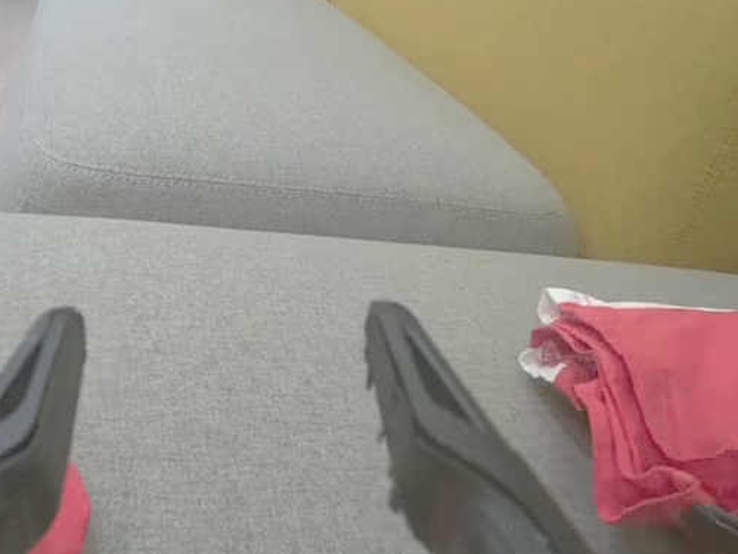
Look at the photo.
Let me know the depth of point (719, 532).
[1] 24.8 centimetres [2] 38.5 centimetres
[1]
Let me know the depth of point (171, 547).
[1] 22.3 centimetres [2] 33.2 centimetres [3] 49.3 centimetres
[1]
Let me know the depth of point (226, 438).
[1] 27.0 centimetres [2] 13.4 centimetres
[1]
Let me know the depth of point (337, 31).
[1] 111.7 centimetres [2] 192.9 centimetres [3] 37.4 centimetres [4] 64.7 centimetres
[1]
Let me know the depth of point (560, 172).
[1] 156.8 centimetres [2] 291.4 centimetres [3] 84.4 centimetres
[3]
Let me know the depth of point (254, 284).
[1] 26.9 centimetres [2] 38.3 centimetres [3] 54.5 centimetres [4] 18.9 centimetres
[2]
